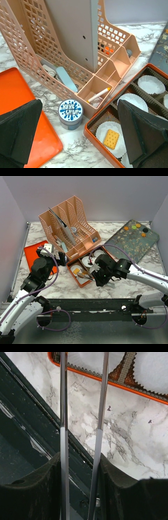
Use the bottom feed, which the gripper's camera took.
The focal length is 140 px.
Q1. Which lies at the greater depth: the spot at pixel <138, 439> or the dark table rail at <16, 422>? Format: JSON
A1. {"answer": "dark table rail at <16, 422>"}

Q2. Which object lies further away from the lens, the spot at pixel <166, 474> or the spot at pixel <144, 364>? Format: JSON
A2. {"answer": "spot at pixel <166, 474>"}

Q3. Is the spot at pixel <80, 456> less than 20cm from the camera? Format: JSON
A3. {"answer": false}

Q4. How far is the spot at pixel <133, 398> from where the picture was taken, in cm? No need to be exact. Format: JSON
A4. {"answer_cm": 24}

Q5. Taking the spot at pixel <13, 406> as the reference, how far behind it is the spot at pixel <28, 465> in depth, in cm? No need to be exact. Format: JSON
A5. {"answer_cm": 5}

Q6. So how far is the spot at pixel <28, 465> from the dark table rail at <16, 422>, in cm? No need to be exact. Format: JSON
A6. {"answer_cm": 11}

